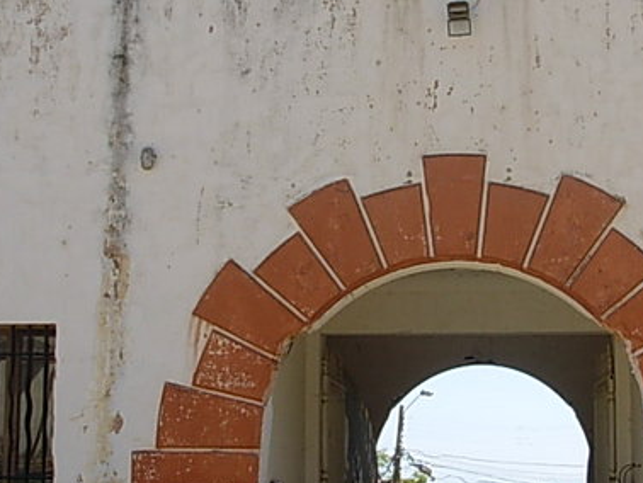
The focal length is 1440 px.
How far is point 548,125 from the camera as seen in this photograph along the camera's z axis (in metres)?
9.08

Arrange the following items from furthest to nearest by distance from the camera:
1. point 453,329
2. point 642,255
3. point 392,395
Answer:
point 392,395
point 453,329
point 642,255

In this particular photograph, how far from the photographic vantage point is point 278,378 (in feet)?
31.8

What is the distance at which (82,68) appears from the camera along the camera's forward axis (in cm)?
970

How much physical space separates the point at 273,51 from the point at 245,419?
7.78ft

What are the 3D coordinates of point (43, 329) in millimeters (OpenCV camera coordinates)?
(-1814, 572, 9676)

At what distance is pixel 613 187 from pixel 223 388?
2.78 m

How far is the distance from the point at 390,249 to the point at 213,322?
1.22 meters

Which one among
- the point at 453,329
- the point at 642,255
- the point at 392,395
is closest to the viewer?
the point at 642,255

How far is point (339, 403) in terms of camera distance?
40.8ft

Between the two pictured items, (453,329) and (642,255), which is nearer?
(642,255)

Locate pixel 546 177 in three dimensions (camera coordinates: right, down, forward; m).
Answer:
(1.42, -0.40, 9.04)

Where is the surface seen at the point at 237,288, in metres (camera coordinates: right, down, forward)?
(-0.53, 0.30, 9.30)

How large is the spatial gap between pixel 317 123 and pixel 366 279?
1.06 meters

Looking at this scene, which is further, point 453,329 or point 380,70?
point 453,329

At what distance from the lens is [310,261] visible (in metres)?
9.24

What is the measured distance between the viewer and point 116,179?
9533 mm

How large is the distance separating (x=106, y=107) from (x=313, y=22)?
148cm

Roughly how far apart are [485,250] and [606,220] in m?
0.78

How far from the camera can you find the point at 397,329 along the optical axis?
11.5m

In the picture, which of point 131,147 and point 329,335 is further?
point 329,335

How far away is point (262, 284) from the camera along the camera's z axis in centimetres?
927

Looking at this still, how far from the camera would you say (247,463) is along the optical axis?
9.20 m
